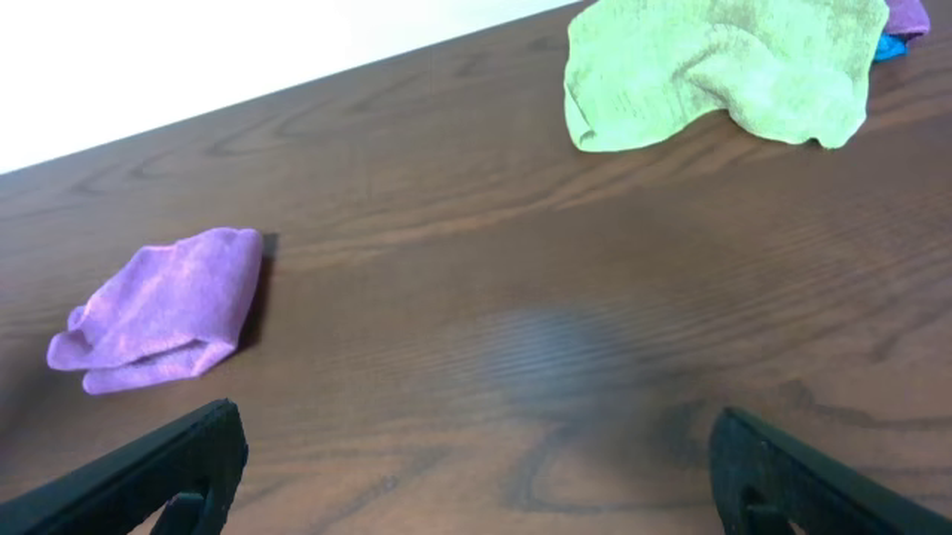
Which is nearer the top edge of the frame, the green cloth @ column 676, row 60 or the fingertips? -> the green cloth @ column 676, row 60
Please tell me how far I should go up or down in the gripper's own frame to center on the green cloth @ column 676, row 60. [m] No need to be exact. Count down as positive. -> -0.06
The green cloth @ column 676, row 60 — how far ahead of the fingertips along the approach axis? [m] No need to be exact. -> 0.38
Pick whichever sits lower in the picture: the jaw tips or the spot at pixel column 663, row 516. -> the spot at pixel column 663, row 516
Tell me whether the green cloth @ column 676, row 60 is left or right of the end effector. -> right
